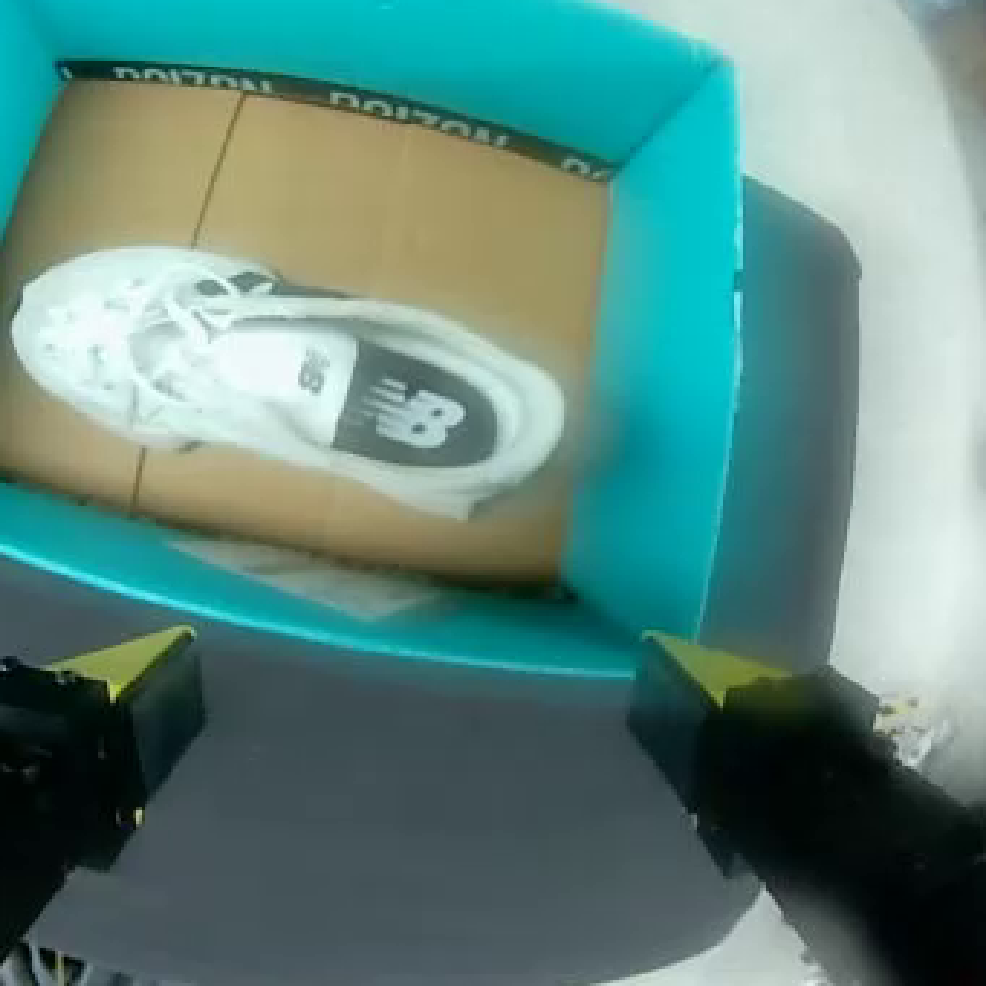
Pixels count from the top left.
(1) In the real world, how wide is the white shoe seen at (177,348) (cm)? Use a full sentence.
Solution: The white shoe seen at (177,348) has a width of 7.4 centimetres.
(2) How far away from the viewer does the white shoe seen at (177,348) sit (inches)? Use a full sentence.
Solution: Relative to the camera, the white shoe seen at (177,348) sits at a depth of 10.1 inches.
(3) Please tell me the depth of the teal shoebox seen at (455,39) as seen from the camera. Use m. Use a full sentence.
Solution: From the viewpoint of this photo, the teal shoebox seen at (455,39) is 0.272 metres away.
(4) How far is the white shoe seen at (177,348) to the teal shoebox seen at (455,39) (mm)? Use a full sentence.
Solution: The 3D distance between the white shoe seen at (177,348) and the teal shoebox seen at (455,39) comes to 207 millimetres.
